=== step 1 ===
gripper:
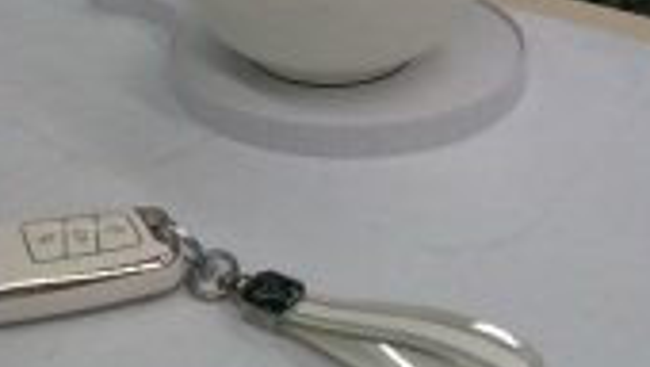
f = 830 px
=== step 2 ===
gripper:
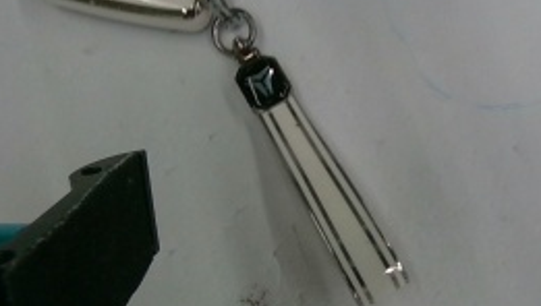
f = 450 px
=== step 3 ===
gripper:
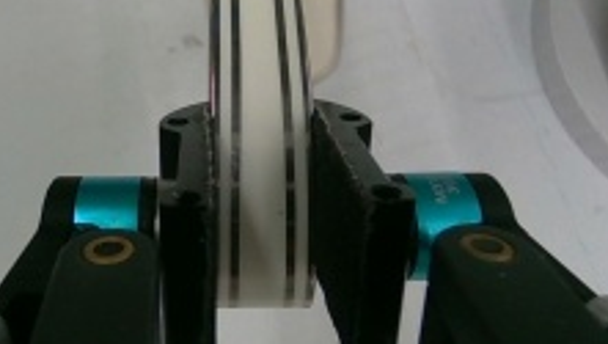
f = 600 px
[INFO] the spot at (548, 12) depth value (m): 0.282
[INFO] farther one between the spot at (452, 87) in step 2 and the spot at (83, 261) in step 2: spot at (452, 87) in step 2
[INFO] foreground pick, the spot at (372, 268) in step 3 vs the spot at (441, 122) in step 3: spot at (372, 268) in step 3
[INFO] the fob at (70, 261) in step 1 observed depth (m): 0.253
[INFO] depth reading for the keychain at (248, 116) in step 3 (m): 0.086
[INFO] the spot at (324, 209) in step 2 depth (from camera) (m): 0.151
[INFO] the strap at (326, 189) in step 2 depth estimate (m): 0.152
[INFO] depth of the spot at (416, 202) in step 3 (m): 0.074
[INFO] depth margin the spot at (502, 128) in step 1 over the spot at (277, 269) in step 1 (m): 0.073
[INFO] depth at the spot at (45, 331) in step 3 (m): 0.053
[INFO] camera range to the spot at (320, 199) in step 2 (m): 0.151
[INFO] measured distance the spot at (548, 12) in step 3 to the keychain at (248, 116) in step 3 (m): 0.236
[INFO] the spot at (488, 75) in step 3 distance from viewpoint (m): 0.282
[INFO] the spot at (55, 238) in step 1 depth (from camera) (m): 0.261
